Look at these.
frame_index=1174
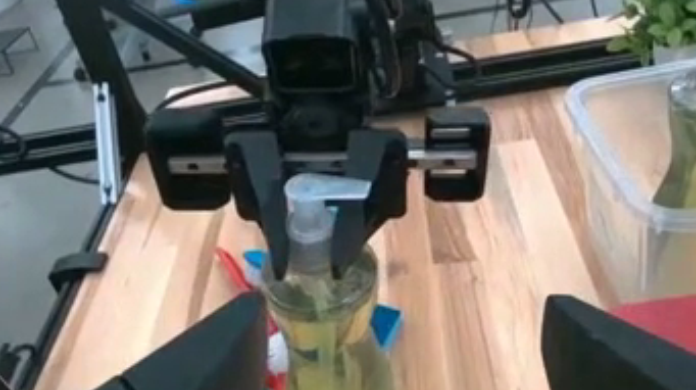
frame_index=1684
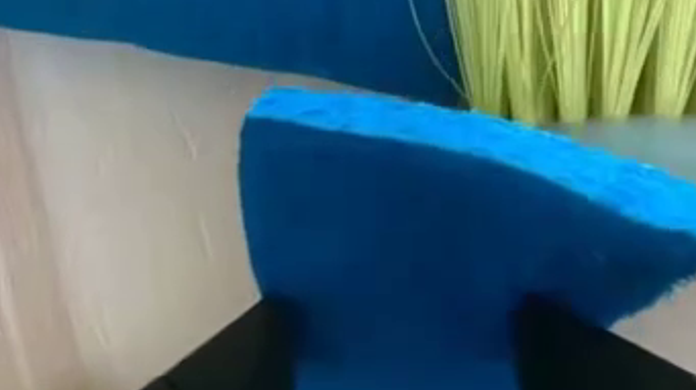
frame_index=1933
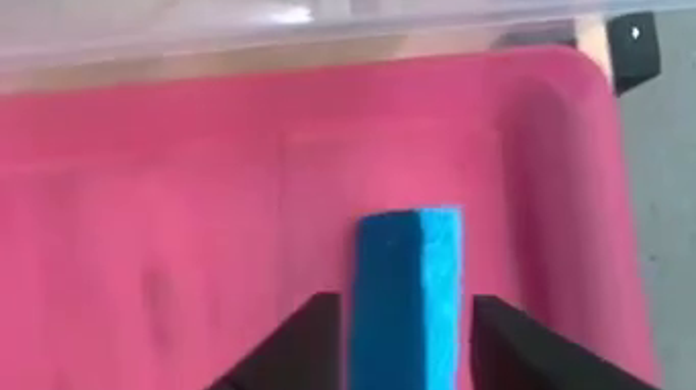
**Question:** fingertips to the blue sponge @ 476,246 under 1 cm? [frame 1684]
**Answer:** nope

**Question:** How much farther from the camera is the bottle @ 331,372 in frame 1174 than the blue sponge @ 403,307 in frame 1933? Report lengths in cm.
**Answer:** 14.9 cm

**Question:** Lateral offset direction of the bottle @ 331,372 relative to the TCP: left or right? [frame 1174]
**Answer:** left

